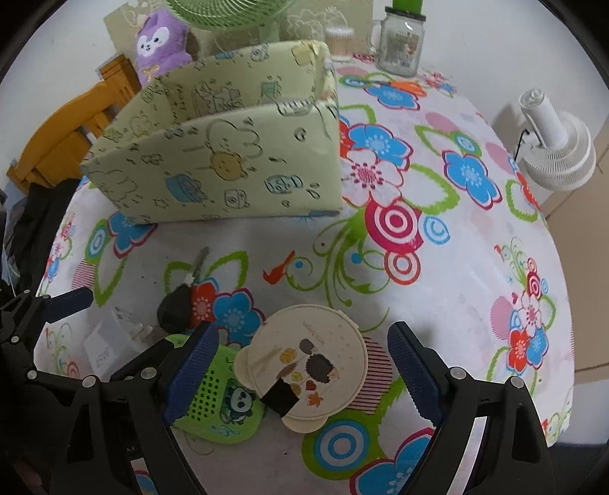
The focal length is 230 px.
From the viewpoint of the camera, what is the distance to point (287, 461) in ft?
0.375

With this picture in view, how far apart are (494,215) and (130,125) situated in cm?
36.9

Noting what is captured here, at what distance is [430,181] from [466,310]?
0.406 feet

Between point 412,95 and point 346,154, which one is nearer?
point 346,154

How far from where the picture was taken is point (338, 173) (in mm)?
132

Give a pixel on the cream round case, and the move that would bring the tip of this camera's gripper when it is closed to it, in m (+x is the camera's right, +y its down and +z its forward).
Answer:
[308,366], offset (0.002, 0.026, 0.000)

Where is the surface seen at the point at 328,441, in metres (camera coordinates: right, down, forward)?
(0.017, 0.118, 0.120)

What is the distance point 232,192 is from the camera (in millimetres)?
149

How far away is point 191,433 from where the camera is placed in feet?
0.400

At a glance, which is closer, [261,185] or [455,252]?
[261,185]

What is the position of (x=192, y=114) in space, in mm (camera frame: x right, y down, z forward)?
(-131, -174, 218)

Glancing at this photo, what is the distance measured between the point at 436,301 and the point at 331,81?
16.3 cm

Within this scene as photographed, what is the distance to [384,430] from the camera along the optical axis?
119 millimetres

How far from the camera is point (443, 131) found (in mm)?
228

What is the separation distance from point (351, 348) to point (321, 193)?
3.94 inches

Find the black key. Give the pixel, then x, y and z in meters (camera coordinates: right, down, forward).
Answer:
(179,308), at (-0.093, 0.036, 0.157)

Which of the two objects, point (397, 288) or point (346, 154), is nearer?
point (397, 288)

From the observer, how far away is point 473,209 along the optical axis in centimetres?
18.0

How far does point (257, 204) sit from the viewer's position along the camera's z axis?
0.162 metres
